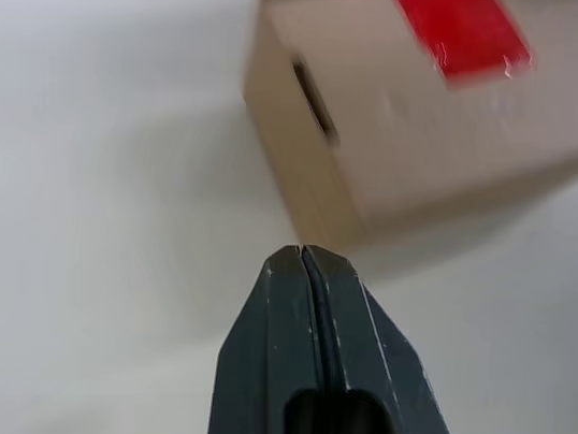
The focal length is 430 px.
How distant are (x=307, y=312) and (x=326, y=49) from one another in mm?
113

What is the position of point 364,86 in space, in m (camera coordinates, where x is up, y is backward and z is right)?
(0.045, -0.149, 0.026)

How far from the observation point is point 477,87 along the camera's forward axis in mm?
159

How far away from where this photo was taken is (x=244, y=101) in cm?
19.8

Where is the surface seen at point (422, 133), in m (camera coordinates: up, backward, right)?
(0.029, -0.148, 0.046)

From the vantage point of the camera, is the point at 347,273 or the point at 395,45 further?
the point at 395,45

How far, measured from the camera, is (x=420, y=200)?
0.141 metres

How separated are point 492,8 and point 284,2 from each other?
3.37 inches

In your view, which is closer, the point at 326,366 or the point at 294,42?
the point at 326,366

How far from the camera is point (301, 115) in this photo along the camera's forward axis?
0.153 metres

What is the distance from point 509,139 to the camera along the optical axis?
0.156 m

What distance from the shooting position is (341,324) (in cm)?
6.5

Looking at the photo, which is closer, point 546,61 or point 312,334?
point 312,334

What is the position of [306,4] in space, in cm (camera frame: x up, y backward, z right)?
(7.8, -15.6, 0.6)

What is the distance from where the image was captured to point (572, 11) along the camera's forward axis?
181 millimetres

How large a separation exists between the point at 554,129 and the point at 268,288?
14.4cm

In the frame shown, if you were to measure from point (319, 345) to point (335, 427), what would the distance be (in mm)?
12

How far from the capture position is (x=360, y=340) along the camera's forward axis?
0.206ft

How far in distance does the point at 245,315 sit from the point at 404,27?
0.138m

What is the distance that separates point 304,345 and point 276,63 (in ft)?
0.412

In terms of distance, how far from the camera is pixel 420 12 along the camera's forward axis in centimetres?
16.5
